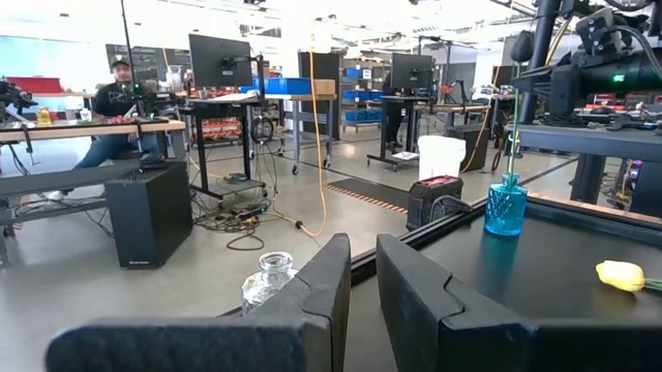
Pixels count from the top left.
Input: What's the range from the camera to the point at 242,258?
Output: 7.1 ft
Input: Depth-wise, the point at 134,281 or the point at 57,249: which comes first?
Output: the point at 134,281
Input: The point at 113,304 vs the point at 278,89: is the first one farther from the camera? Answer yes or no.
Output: no
